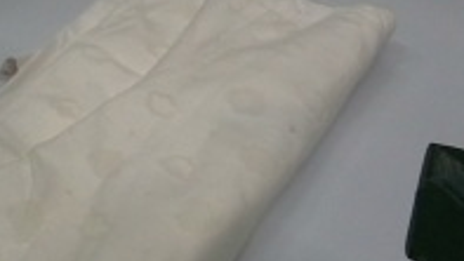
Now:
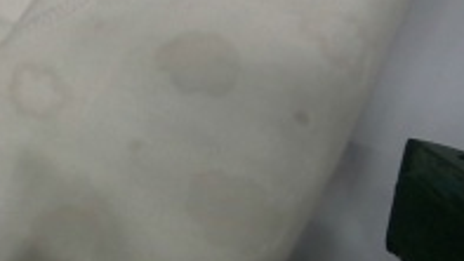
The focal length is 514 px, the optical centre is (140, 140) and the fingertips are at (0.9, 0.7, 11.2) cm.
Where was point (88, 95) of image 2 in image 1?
[189, 109]
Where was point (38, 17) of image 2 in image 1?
[161, 71]
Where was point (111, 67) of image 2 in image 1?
[202, 98]
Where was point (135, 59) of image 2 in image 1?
[214, 96]
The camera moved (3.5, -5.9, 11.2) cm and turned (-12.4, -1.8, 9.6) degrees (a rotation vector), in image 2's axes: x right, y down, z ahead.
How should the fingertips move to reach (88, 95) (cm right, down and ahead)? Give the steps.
Match in image 1: (189, 109)
Lens distortion: small
Without the rotation = (189, 109) rotated by (12.4, 1.8, -9.6) degrees = (192, -15)
Disparity in y = -15 - 95 = -110 px
Pixels from centre = -15 - 140 = -155 px
Depth = (focal length × move down - pixels from centre × move ahead) / disparity = (514 × (-5.9) - (-155) × 11.2) / (-110) = (-3032.6 - (-1736)) / (-110) = -1296.6 / (-110) = 11.8 cm
Right of the camera = (x - centre x) × depth / focal length = (88 - 140) × 11.8 / 514 = -1.2 cm
Down from the camera = (y - centre y) × depth / focal length = (95 - 140) × 11.8 / 514 = -1.0 cm
Offset = (right, down, depth) - fingertips = (-1.2, -1.0, 11.8) - (0.9, 0.7, 11.2) = (-2.1, -1.7, 0.6) cm
Between the fingers? maybe
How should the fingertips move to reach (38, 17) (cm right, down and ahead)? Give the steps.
Match in image 1: (161, 71)
Lens distortion: small
Without the rotation = (161, 71) rotated by (12.4, 1.8, -9.6) degrees = (157, -51)
Disparity in x = 157 - 38 = 119 px
Pixels from centre = 157 - 140 = 17 px
Depth = (focal length × move right - pixels from centre × move ahead) / disparity = (514 × 3.5 - 17 × 11.2) / 119 = (1799 - 190.4) / 119 = 1608.6 / 119 = 13.5 cm
Right of the camera = (x - centre x) × depth / focal length = (38 - 140) × 13.5 / 514 = -2.7 cm
Down from the camera = (y - centre y) × depth / focal length = (17 - 140) × 13.5 / 514 = -3.2 cm
Offset = (right, down, depth) - fingertips = (-2.7, -3.2, 13.5) - (0.9, 0.7, 11.2) = (-3.6, -3.9, 2.3) cm
Between the fingers? no
